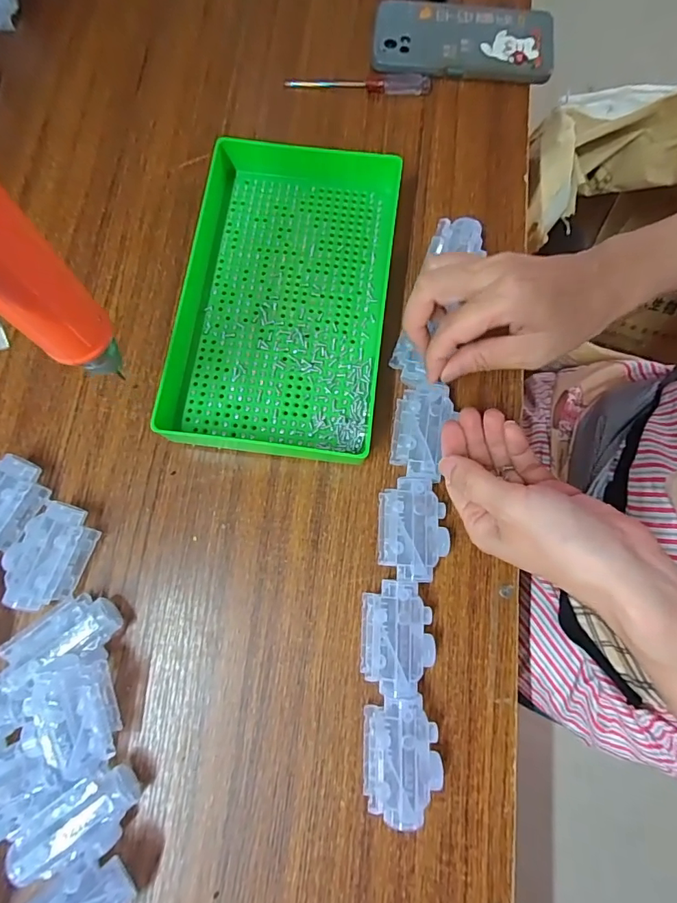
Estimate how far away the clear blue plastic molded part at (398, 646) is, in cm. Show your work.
Opposite edges: (396, 581), (396, 697)
Actual span across the line of sight ≈ 7.6 cm
Apparent span = 697 − 581 = 116 px
Focal length ≈ 470 px
Distance from the camera = focal length × actual span / apparent span = 470 × 7.6 / 116 = 30.8 cm
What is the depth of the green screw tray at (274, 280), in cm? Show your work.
Opposite edges: (293, 145), (258, 454)
Actual span across the line of sight ≈ 23.7 cm
Apparent span = √((293 − 258)² + (454 − 145)²) = 311 px
Distance from the camera = focal length × actual span / apparent span = 470 × 23.7 / 311 = 35.8 cm
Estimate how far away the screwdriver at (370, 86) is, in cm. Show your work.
Opposite edges: (284, 85), (431, 85)
Actual span across the line of sight ≈ 13.4 cm
Apparent span = 431 − 284 = 147 px
Distance from the camera = focal length × actual span / apparent span = 470 × 13.4 / 147 = 42.8 cm
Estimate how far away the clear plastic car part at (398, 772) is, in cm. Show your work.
Opposite edges: (404, 699), (403, 832)
Actual span across the line of sight ≈ 8.2 cm
Apparent span = √((404 − 403)² + (832 − 699)²) = 133 px
Distance from the camera = focal length × actual span / apparent span = 470 × 8.2 / 133 = 29.0 cm
